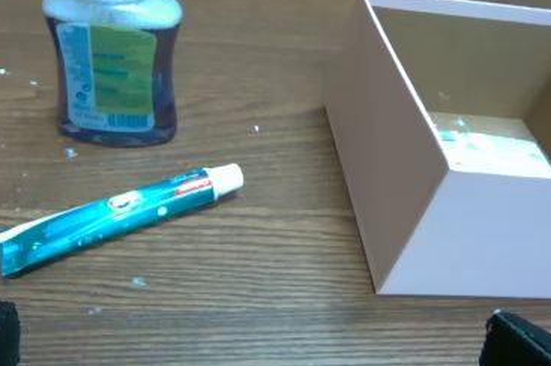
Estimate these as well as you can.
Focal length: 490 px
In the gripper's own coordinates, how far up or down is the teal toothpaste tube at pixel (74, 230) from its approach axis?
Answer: down by 8.3 centimetres
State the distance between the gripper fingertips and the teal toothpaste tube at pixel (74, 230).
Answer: about 19.9 centimetres
